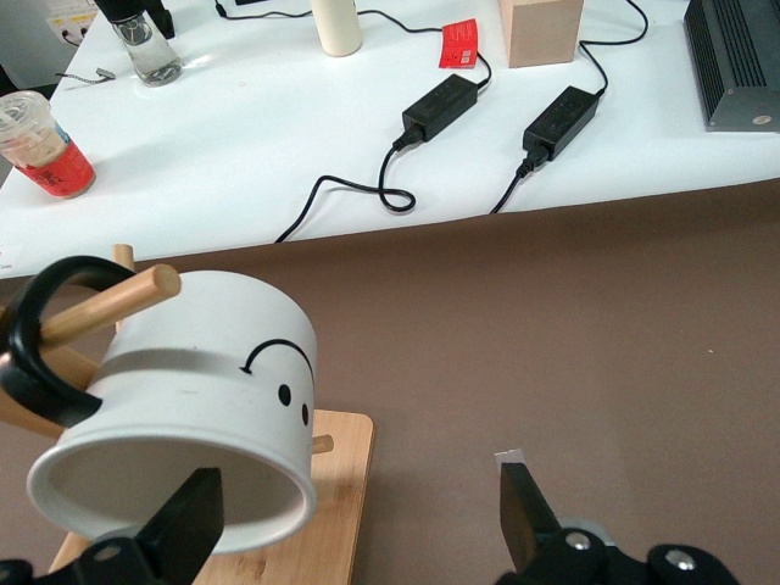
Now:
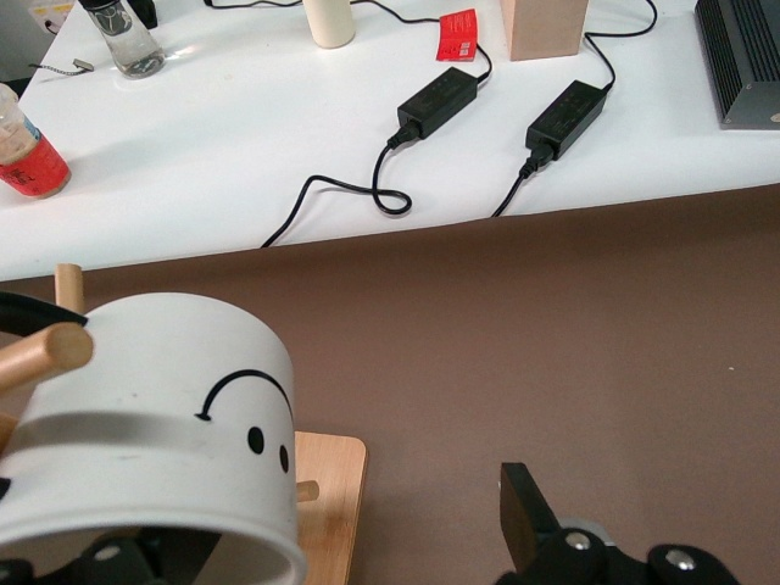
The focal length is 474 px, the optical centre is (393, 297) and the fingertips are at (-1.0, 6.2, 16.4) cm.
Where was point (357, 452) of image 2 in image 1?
[365, 427]
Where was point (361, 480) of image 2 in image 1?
[368, 453]
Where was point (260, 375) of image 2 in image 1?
[291, 346]
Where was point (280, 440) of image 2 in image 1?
[303, 399]
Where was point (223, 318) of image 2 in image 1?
[262, 295]
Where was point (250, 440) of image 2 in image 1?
[280, 394]
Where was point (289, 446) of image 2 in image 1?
[310, 406]
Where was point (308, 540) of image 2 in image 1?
[321, 504]
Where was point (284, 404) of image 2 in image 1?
[308, 371]
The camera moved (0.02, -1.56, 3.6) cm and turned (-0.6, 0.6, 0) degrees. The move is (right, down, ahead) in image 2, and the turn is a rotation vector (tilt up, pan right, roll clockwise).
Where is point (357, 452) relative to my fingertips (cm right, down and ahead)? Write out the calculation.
In image 1: (365, 427)
Lens distortion: small
With the camera's turn undone = (365, 427) rotated by (0.6, -0.6, 0) degrees = (360, 422)
Shift in y = 422 − 452 = -30 px
Pixels from centre = 422 − 297 = 125 px
Depth = (focal length × move down − pixels from centre × move ahead) / shift = (474 × (-1.56) − 125 × 3.6) / (-30) = (-739.44 − 450) / (-30) = -1189.44 / (-30) = 39.6 cm
Right of the camera = (x − centre x) × depth / focal length = (357 − 393) × 39.6 / 474 = -3.0 cm
Down from the camera = (y − centre y) × depth / focal length = (452 − 297) × 39.6 / 474 = 12.9 cm
From the fingertips = (right, down, depth) − fingertips = (-3.0, 12.9, 39.6) − (-1.0, 6.2, 16.4) = (-2.0, 6.7, 23.2) cm
If I closed now, would that point be between the fingertips? no
